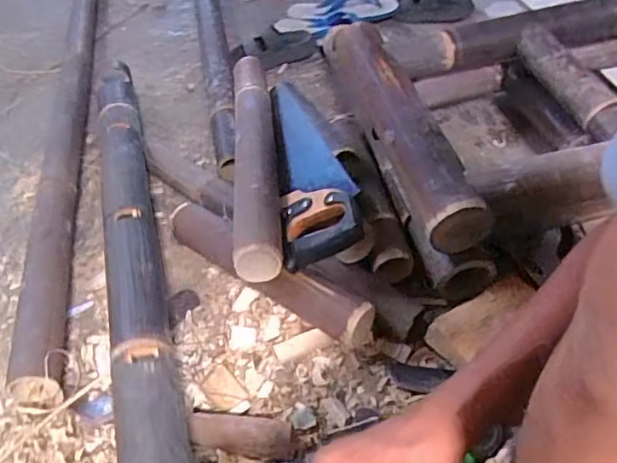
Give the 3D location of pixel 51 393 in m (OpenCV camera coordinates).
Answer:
(-0.303, 0.191, 0.632)

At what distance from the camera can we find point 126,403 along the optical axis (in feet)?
1.758

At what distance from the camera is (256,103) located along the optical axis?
893 mm

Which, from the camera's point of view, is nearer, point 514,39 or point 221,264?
point 221,264

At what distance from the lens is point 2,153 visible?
92.7cm

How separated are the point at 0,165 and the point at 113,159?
0.287m

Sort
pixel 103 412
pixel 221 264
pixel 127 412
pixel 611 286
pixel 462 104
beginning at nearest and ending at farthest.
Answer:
pixel 611 286 < pixel 127 412 < pixel 103 412 < pixel 221 264 < pixel 462 104

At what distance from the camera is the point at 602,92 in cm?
78.1

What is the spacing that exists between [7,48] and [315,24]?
67.7 cm

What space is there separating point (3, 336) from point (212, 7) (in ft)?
2.739

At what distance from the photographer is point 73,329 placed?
70.7cm

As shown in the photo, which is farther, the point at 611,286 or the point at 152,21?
the point at 152,21

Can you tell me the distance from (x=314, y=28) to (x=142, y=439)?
3.250ft

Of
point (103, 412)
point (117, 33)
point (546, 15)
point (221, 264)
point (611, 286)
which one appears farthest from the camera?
point (117, 33)

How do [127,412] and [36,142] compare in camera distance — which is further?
[36,142]

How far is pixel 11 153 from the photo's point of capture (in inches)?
36.66

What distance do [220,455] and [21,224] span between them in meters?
0.489

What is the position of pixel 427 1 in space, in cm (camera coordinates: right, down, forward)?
(26.0, -50.9, 124.9)

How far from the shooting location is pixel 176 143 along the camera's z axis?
966mm

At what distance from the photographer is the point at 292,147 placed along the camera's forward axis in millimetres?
801

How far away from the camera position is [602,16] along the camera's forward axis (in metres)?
0.938

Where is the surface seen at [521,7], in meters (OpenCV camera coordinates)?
(0.460, -0.488, 1.243)
